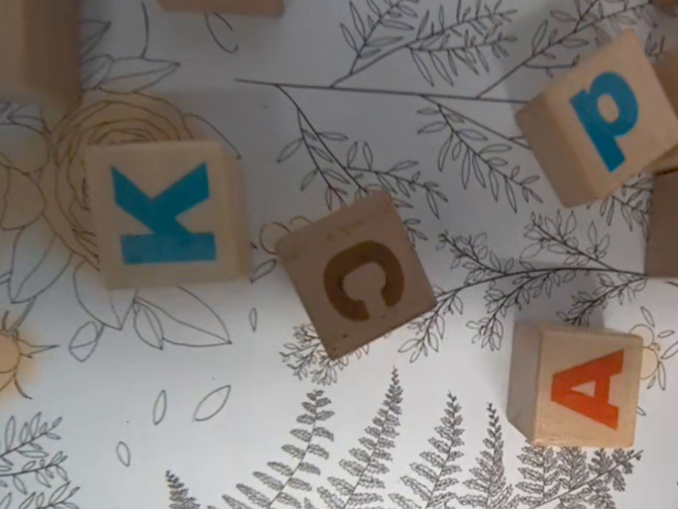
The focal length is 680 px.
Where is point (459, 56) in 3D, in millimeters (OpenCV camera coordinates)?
(36, -51, 200)

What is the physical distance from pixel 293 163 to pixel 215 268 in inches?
1.69

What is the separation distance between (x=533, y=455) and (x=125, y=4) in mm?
158

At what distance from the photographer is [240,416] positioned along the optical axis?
198 millimetres

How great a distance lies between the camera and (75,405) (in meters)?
0.198

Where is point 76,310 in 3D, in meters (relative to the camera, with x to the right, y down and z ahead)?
(-0.066, 0.016, 0.199)

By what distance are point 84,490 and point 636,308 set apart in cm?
16.7

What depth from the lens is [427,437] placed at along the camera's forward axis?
19.8 cm

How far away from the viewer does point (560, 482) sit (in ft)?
0.649

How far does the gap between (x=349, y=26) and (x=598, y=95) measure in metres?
0.070

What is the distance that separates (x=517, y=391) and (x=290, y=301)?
0.068 metres

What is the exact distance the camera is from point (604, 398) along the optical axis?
0.169 meters

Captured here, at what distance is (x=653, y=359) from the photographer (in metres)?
0.198

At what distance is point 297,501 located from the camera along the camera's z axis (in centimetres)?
19.8

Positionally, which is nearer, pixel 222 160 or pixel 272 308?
pixel 222 160

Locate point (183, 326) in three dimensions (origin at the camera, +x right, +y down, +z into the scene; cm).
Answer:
(-4.0, 2.0, 19.9)

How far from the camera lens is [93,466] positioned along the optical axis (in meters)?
0.198

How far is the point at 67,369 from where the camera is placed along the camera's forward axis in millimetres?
199

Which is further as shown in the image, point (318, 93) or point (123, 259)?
point (318, 93)

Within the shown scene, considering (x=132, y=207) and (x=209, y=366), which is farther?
(x=209, y=366)

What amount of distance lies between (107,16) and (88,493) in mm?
116
